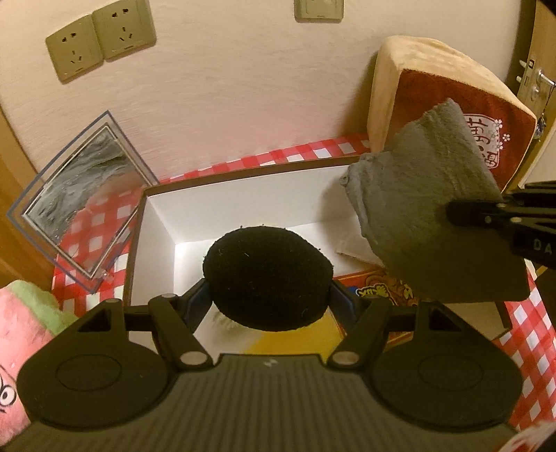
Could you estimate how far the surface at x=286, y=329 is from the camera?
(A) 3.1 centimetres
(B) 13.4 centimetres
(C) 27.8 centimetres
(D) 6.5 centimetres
(B)
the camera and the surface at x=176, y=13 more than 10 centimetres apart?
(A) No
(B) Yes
(B)
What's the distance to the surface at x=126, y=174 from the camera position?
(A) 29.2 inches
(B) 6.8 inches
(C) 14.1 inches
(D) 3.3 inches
(C)
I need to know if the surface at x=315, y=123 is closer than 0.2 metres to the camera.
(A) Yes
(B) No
(B)
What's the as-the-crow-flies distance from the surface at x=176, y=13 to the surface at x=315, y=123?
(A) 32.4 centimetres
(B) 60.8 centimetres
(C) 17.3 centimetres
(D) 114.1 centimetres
(A)
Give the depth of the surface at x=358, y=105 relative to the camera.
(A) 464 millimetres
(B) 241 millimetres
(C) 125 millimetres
(A)
